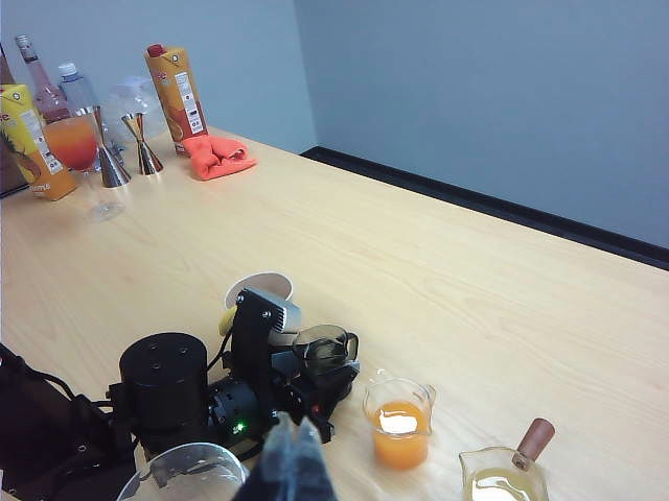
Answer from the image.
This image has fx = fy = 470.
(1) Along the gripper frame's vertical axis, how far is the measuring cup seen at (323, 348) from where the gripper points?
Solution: 10.2 inches down
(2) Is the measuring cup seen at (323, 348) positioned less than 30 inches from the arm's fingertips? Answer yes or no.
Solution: Yes
